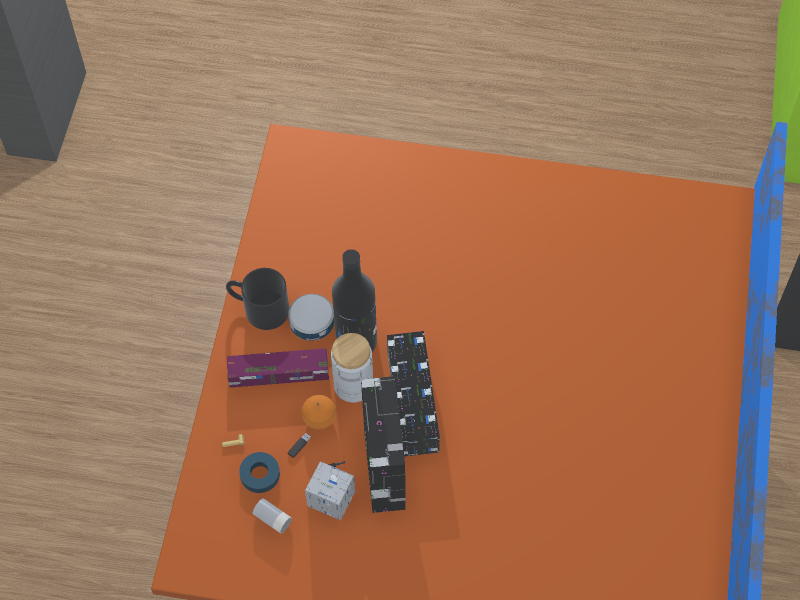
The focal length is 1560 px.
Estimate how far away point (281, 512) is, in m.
2.694
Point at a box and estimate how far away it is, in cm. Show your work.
Location: (330, 490)
Opposite edges: (310, 480), (350, 500)
Size in pixels = sqrt((350 - 310)^2 + (500 - 480)^2) = 45 px
Actual size ≈ 7.8 cm
Depth = focal length * actual size / size in pixels = 1560 * 7.8 / 45 = 270.4 cm
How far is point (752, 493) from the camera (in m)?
2.533
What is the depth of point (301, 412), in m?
2.783
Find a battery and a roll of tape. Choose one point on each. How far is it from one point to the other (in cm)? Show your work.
Battery: at (272, 515), depth ≈ 268.7 cm
Roll of tape: at (257, 462), depth ≈ 275.2 cm
Difference in the image plane ≈ 9.0 cm
Depth difference = 275.2 - 268.7 = 6.5 cm
Total distance = sqrt(difference in the image plane^2 + depth difference^2) = sqrt(9.0^2 + 6.5^2) = 11.1 cm
